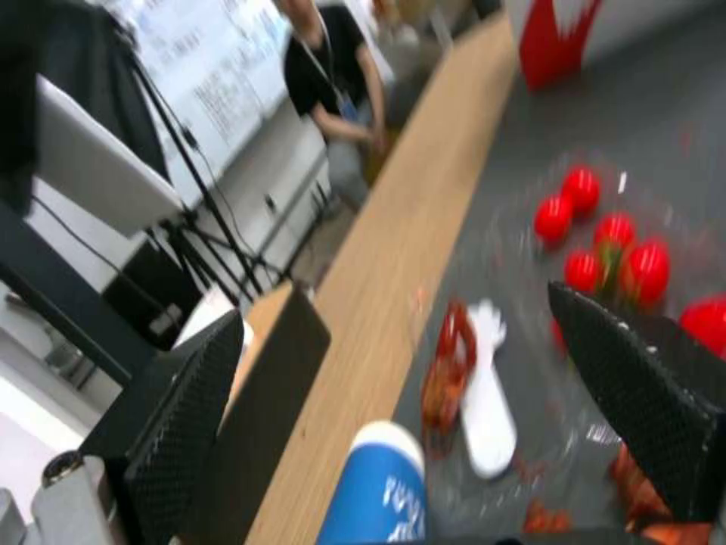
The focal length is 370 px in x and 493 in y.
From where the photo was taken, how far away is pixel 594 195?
1.041 feet

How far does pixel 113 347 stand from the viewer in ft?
1.637

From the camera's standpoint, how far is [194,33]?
7.167 feet

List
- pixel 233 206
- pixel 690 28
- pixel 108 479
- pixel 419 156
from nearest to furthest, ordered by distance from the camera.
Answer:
pixel 108 479, pixel 690 28, pixel 419 156, pixel 233 206

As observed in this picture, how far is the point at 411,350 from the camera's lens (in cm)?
38.4

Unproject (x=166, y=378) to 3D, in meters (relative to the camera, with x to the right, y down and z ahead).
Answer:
(-0.045, 0.018, 0.085)

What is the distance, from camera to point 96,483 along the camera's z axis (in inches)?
2.49

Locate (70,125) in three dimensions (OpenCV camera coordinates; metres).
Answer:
(-0.630, -0.245, 0.786)

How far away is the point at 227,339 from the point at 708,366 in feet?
0.377

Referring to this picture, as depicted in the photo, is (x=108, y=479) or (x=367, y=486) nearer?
(x=108, y=479)

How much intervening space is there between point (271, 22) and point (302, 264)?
1284 millimetres

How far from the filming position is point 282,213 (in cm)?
275.4

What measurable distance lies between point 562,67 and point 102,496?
22.36 inches

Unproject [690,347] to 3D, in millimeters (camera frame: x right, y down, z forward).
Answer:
(74, 12, 82)

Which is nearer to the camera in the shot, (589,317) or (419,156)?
(589,317)

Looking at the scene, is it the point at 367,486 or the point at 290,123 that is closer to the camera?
the point at 367,486

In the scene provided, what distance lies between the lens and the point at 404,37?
5.553 feet

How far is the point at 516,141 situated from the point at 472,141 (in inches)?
3.28

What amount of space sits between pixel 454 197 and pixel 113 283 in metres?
2.131

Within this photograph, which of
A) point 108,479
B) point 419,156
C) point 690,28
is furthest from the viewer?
point 419,156

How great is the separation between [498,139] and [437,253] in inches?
6.09

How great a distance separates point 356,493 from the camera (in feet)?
0.790

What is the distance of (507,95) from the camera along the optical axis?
1.778ft
